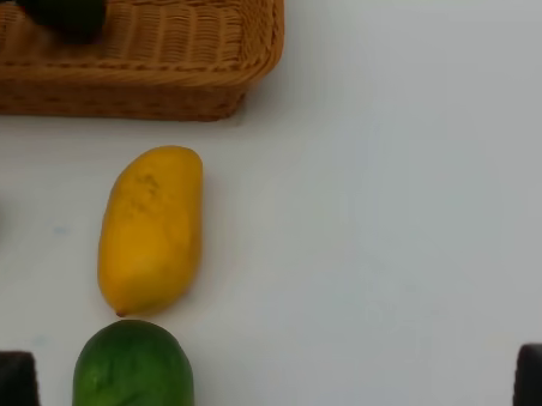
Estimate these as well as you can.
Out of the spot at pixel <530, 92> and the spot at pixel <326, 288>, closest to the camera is the spot at pixel <326, 288>.
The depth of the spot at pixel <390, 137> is 523 mm.
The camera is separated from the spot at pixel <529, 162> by 509 mm.
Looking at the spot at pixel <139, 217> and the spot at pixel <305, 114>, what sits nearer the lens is the spot at pixel <139, 217>.
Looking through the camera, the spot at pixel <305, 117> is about 534 mm away.
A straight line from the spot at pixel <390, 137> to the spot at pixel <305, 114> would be 65 mm long.
